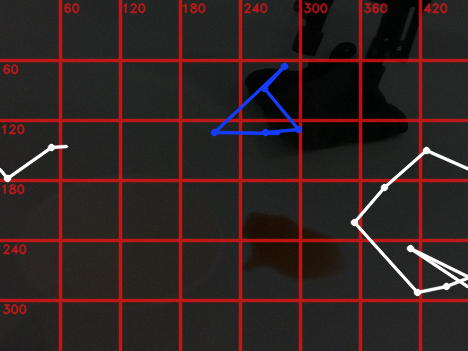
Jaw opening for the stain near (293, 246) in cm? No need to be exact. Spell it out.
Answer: Five centimetres
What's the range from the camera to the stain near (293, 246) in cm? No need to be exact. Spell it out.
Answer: Thirty-nine centimetres
